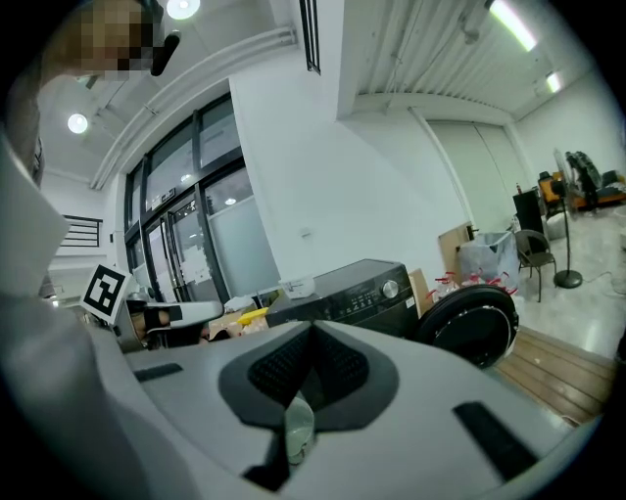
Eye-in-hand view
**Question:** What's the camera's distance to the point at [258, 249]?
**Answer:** 178.4 cm.

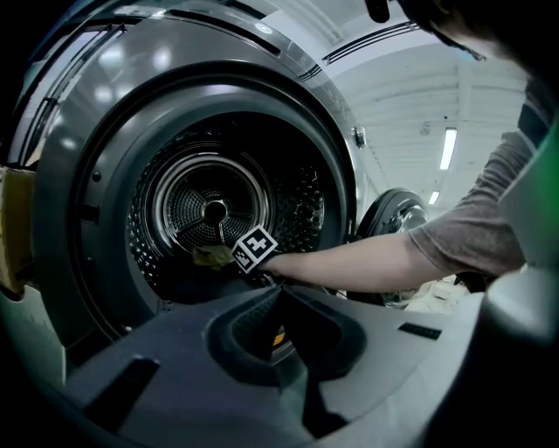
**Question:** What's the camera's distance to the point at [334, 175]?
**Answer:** 25.3 cm.

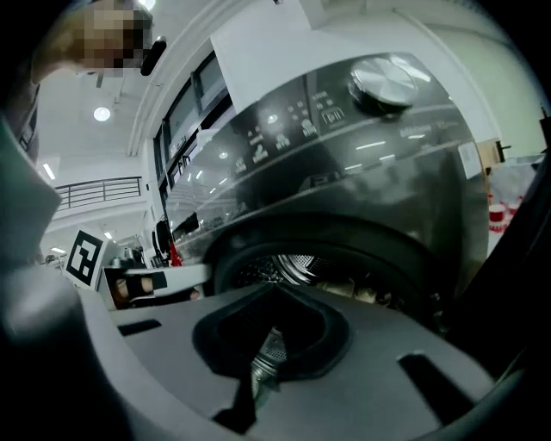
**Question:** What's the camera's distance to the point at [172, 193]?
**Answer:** 26.1 cm.

